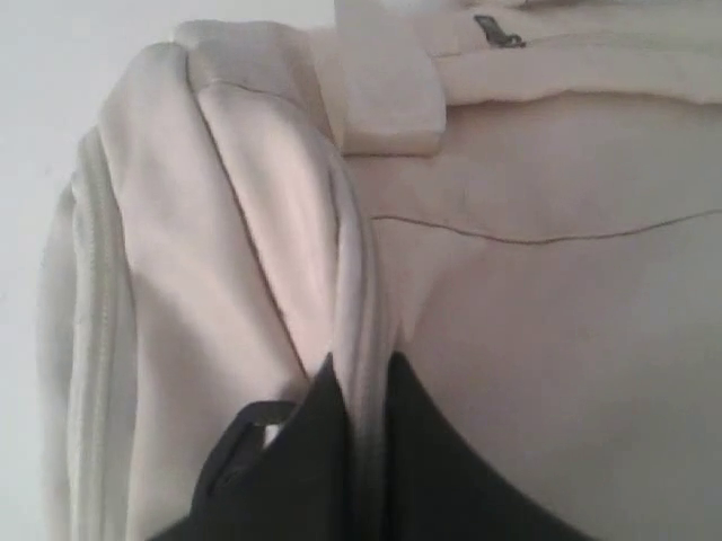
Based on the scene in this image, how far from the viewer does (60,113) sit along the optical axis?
33.9 centimetres

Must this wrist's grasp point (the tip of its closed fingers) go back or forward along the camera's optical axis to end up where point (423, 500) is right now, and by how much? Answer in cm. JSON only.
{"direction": "back", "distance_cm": 5.3}

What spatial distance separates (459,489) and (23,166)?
1.124 feet

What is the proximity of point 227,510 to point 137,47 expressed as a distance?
35.1cm

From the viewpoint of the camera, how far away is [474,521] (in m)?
0.06

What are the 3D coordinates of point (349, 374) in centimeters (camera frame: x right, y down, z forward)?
(-0.2, 2.4, 10.3)

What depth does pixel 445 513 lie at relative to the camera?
6.4 centimetres

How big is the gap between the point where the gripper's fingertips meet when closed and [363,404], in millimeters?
21

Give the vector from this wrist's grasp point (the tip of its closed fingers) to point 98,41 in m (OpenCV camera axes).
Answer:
(-0.166, -0.161, 0.234)

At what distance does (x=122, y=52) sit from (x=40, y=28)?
0.181 feet

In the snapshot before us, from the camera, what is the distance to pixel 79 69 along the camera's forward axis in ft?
1.14

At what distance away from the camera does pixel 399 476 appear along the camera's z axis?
7.5 centimetres

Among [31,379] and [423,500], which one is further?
[31,379]

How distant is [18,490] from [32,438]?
0.03 metres

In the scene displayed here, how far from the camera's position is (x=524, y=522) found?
2.45 inches

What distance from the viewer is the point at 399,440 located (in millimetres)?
83

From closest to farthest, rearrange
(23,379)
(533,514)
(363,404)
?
(533,514) < (363,404) < (23,379)

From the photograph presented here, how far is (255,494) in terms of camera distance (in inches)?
2.67

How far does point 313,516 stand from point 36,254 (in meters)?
0.31

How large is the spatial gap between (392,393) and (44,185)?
305 millimetres

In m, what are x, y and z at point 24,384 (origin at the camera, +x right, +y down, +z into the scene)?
(-0.178, 0.074, 0.297)

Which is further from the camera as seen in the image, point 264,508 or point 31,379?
point 31,379

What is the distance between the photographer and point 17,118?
13.26 inches

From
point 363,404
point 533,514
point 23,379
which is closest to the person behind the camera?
point 533,514

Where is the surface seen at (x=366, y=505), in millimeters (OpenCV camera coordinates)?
(1, 45, 97)

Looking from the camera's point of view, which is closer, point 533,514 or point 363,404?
point 533,514
